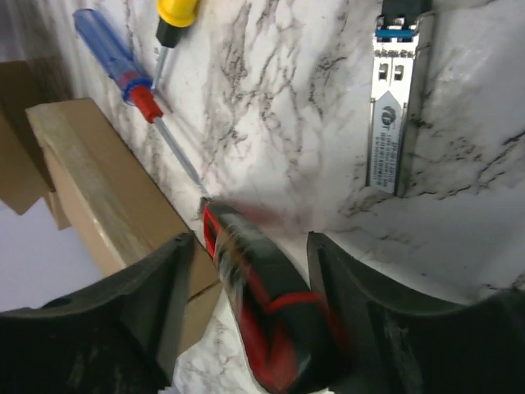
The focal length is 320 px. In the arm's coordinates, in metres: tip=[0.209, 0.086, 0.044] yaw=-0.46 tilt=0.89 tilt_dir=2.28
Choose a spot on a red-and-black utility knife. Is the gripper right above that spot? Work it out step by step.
Red-and-black utility knife: pixel (292, 334)
Spot straight below the gripper: (252, 241)
Gap right in the picture ≈ 0.051 m
Gap up in the picture ≈ 0.007 m (as if seen from straight overhead; perspective puts the point's pixel below the landing spot)
Picture right, in the arm's axes = (cos(yaw), sin(yaw)) = (cos(-0.46), sin(-0.46)) = (0.896, -0.444)
Picture up, in the arm's axes = (-sin(yaw), cos(yaw)) = (0.444, 0.896)
Move = gap right × picture right + gap up × picture up = 0.051 × (0.896, -0.444) + 0.007 × (0.444, 0.896) = (0.049, -0.016) m
Goal = tip + move = (0.209, 0.086) + (0.049, -0.016) = (0.258, 0.070) m
Distance to move = √(0.049² + (-0.016)²) = 0.052 m
Lined up (within 0.02 m)? 0.052 ≥ 0.02, so no
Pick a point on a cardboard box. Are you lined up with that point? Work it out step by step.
Cardboard box: pixel (117, 209)
Spot straight below the gripper: (252, 241)
Gap right in the picture ≈ -0.168 m
Gap up in the picture ≈ -0.058 m (as if seen from straight overhead; perspective puts the point's pixel above the landing spot)
Picture right, in the arm's axes = (cos(yaw), sin(yaw)) = (cos(-0.46), sin(-0.46)) = (0.896, -0.444)
Picture up, in the arm's axes = (-sin(yaw), cos(yaw)) = (0.444, 0.896)
Move = gap right × picture right + gap up × picture up = -0.168 × (0.896, -0.444) + (-0.058) × (0.444, 0.896) = (-0.176, 0.023) m
Goal = tip + move = (0.209, 0.086) + (-0.176, 0.023) = (0.033, 0.109) m
Distance to move = √((-0.176)² + 0.023²) = 0.177 m
Lined up (within 0.02 m)? 0.177 ≥ 0.02, so no
